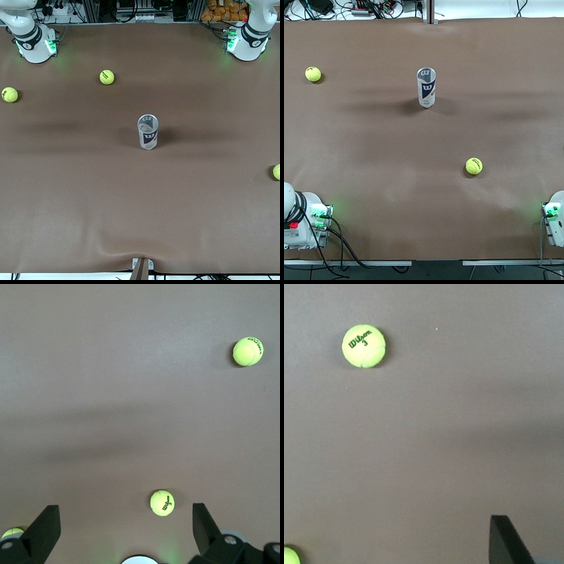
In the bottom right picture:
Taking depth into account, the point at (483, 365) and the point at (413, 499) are two hundred sixty-nine millimetres apart.
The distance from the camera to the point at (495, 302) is five hundred eighty-one millimetres.
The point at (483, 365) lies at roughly six hundred two millimetres from the camera.
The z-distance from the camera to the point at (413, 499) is six hundred forty-eight millimetres.
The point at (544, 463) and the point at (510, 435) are eighty-one millimetres apart.
